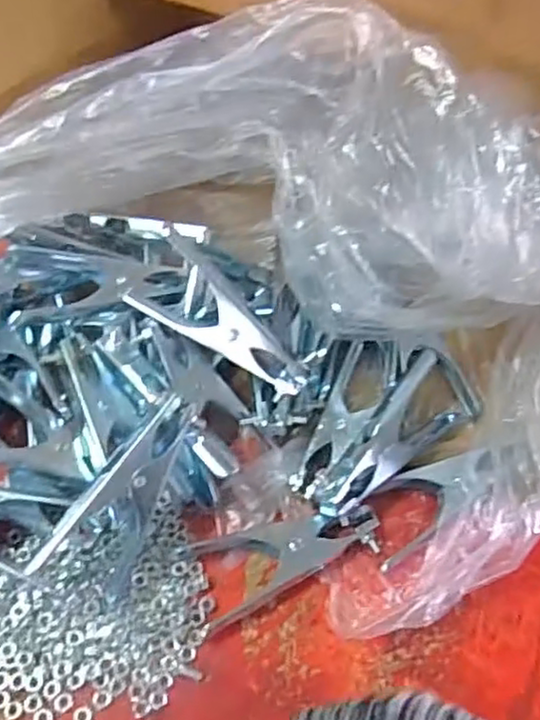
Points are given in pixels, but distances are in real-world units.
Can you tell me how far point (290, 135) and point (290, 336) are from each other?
15.8cm

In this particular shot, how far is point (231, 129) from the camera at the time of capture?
0.519 metres

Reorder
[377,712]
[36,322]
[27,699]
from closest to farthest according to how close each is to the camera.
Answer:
[377,712], [27,699], [36,322]

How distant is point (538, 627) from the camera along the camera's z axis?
1.438 feet

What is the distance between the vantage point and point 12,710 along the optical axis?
385mm

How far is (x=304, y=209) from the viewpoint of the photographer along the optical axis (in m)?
0.524

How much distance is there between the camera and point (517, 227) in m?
0.375

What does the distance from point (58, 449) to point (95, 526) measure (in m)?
0.058

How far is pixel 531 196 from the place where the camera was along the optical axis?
1.213 ft

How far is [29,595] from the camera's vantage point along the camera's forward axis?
41.7 centimetres

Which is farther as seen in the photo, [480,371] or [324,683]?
[480,371]

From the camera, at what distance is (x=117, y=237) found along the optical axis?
561 millimetres

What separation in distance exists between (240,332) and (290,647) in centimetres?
20.5

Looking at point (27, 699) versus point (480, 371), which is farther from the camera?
point (480, 371)

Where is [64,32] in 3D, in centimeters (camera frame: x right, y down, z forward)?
(-16.0, -25.4, 53.8)

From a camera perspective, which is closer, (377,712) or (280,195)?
(377,712)

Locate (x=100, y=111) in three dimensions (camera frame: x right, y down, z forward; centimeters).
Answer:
(-11.4, -16.6, 46.1)

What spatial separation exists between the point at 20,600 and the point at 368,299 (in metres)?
0.292

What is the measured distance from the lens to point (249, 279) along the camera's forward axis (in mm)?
535

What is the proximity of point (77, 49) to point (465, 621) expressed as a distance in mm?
521

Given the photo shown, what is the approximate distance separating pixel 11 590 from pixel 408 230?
0.340 metres

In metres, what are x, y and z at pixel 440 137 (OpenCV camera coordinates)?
(0.102, -0.132, 0.415)

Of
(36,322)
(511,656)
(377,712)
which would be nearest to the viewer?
(377,712)
